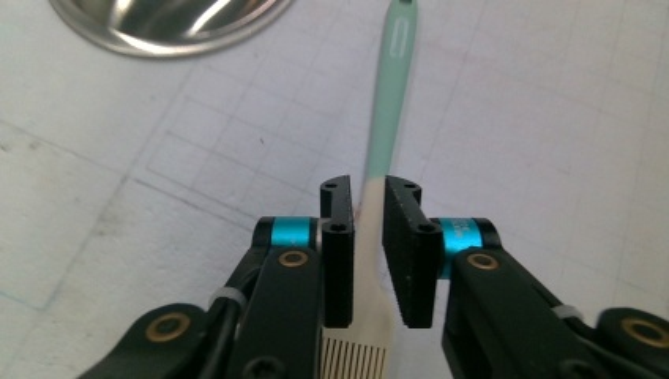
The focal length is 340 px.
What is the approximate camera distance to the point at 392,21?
0.181 m

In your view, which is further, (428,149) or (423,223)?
(428,149)

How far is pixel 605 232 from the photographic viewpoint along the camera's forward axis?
0.509 ft

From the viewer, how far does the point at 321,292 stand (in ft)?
0.202

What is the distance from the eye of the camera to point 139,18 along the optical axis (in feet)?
0.557

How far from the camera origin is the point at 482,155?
0.536 ft

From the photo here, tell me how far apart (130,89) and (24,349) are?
120mm

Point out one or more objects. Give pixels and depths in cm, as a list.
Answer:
- spatula (390, 103): 16.8 cm

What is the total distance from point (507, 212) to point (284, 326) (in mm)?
136

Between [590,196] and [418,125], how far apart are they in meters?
0.087

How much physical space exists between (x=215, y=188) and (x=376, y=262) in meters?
0.079

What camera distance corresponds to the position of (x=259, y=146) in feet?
0.531

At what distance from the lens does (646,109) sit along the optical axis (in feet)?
0.563

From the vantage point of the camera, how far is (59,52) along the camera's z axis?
0.565 ft

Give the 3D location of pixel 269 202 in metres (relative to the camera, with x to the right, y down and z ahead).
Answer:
(-0.030, 0.006, 0.155)

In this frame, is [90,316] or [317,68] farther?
[317,68]

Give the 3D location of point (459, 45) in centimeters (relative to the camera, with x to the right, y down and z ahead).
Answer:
(6.6, -7.6, 17.9)
